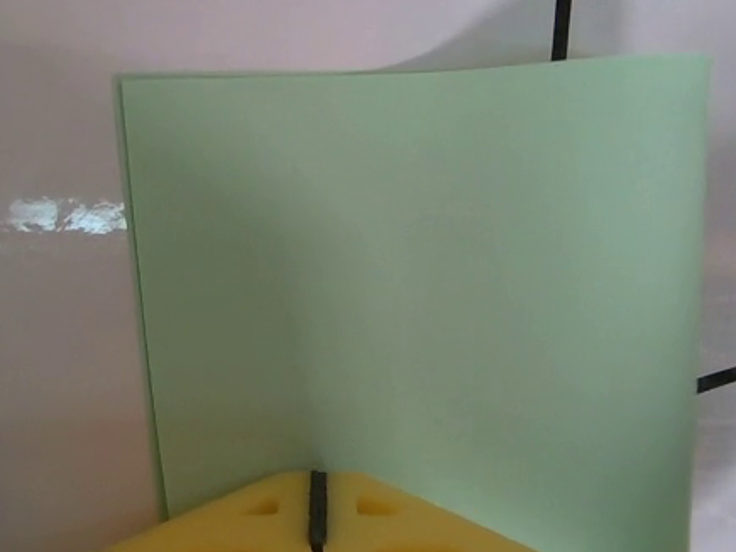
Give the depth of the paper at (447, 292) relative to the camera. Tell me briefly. The paper at (447, 292) has a depth from the camera of 10.5 centimeters.
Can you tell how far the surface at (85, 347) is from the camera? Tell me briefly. Measured from the camera, the surface at (85, 347) is 7.2 centimeters away.
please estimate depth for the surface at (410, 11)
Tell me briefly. The surface at (410, 11) has a depth from the camera of 9.2 centimeters.
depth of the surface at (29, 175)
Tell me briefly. Relative to the camera, the surface at (29, 175) sits at a depth of 6.5 centimeters.
